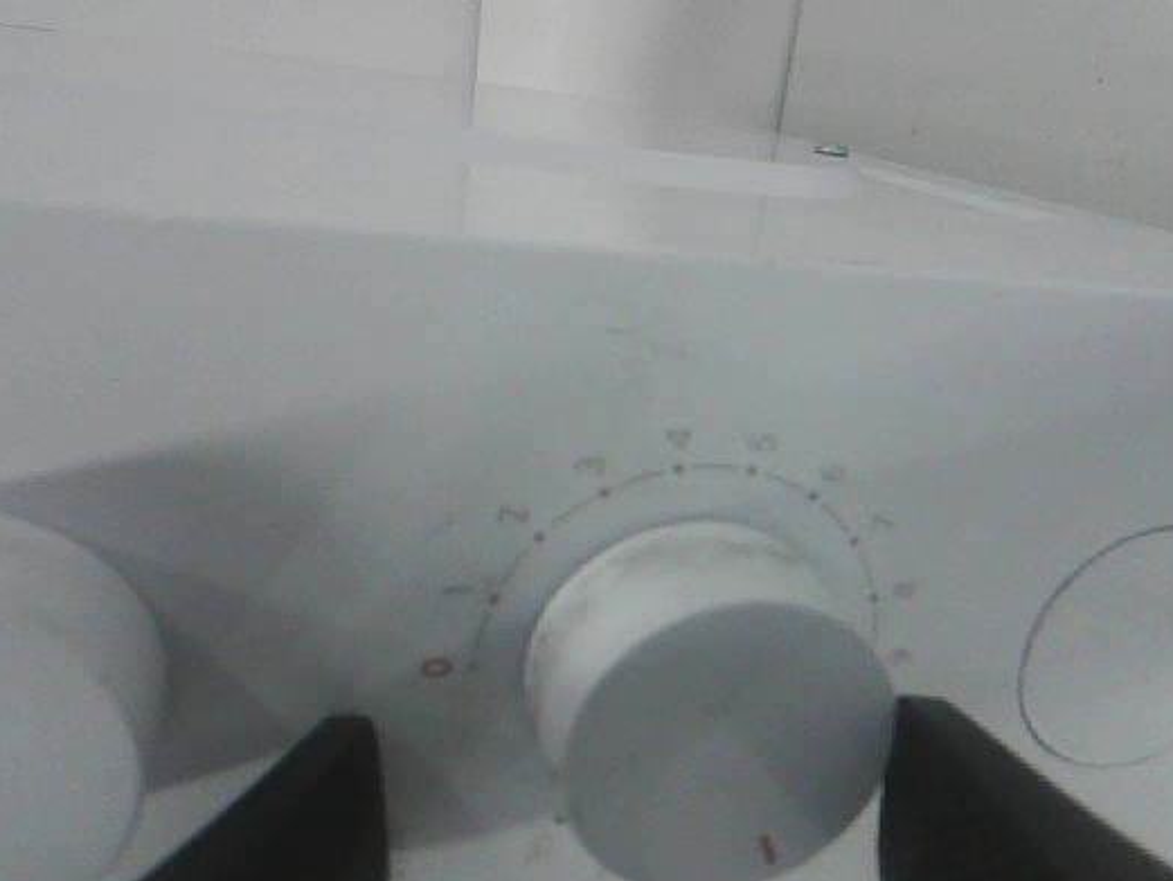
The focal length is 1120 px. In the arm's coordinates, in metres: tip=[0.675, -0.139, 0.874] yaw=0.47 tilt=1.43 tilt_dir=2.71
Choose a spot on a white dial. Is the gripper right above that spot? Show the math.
White dial: pixel (708, 731)
Spot straight below the gripper: (687, 799)
Offset right in the image ≈ 0.013 m
Offset up in the image ≈ 0.003 m
Image right, in the arm's axes = (cos(yaw), sin(yaw)) = (cos(0.47), sin(0.47)) = (0.892, 0.453)
Image up, in the arm's axes = (-sin(yaw), cos(yaw)) = (-0.453, 0.892)
Move = offset right · image right + offset up · image up = 0.013 · (0.892, 0.453) + 0.003 · (-0.453, 0.892) = (0.010, 0.009) m
New position = tip + move = (0.675, -0.139) + (0.010, 0.009) = (0.685, -0.130) m
Distance to move = √(0.010² + 0.009²) = 0.013 m
Lined up (within 0.02 m)? 0.013 < 0.02, so yes
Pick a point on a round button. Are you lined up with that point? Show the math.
Round button: pixel (1140, 643)
Spot straight below the gripper: (687, 799)
Offset right in the image ≈ 0.004 m
Offset up in the image ≈ 0.023 m
Image right, in the arm's axes = (cos(yaw), sin(yaw)) = (cos(0.47), sin(0.47)) = (0.892, 0.453)
Image up, in the arm's axes = (-sin(yaw), cos(yaw)) = (-0.453, 0.892)
Move = offset right · image right + offset up · image up = 0.004 · (0.892, 0.453) + 0.023 · (-0.453, 0.892) = (-0.007, 0.022) m
New position = tip + move = (0.675, -0.139) + (-0.007, 0.022) = (0.668, -0.117) m
Distance to move = √((-0.007)² + 0.022²) = 0.023 m
Lined up (within 0.02 m)? 0.023 ≥ 0.02, so no
